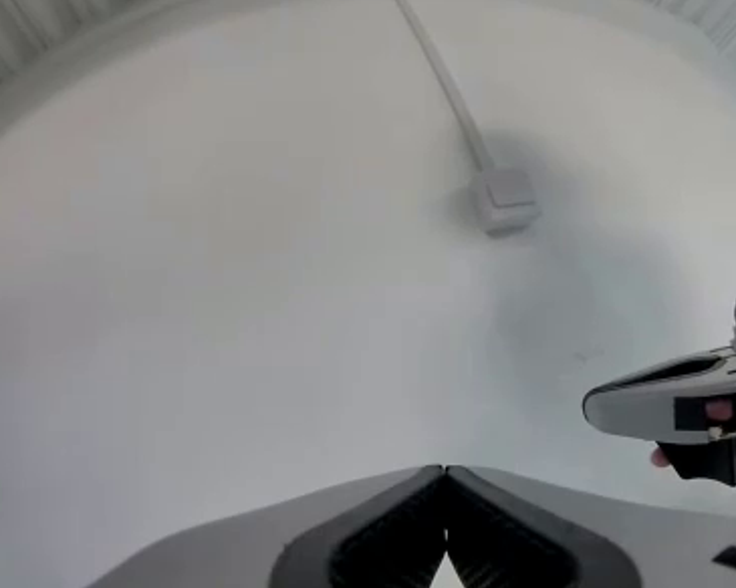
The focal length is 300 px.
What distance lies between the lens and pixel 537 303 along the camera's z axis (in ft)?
1.288

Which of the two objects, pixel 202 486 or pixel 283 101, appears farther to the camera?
pixel 283 101

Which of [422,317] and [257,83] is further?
[257,83]

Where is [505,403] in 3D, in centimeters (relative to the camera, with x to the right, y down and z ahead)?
(17.7, 14.6, 35.7)

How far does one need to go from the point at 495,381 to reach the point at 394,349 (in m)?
0.141

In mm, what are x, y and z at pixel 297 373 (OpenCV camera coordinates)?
(-91, 99, 386)

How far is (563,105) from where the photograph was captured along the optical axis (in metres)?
0.504

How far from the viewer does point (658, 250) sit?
40.8cm

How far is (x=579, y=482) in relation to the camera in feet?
1.037

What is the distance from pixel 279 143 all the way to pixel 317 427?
433mm

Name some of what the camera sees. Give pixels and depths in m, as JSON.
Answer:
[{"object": "small box", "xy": [505, 200], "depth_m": 0.387}]

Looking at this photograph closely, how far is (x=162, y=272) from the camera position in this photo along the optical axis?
0.436 m

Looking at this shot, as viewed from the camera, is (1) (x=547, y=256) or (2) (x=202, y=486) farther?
(1) (x=547, y=256)

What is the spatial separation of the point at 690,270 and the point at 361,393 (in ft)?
2.175

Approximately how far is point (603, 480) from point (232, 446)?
52.7 cm

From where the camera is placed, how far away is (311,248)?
1.414 feet

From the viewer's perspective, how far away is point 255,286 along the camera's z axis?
0.420 m

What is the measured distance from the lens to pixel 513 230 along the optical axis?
42.5cm
